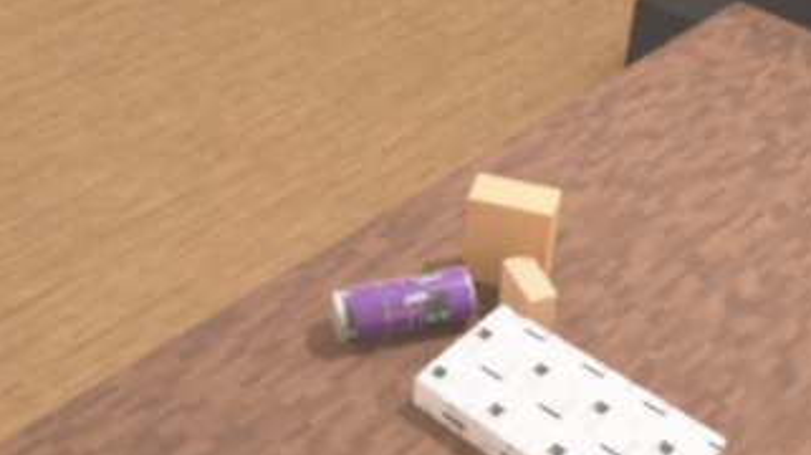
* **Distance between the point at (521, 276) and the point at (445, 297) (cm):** 8 cm
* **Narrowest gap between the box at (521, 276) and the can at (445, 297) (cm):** 4 cm
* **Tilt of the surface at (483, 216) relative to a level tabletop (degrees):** 89°
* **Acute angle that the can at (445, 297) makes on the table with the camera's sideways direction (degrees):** 16°
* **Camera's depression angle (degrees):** 40°
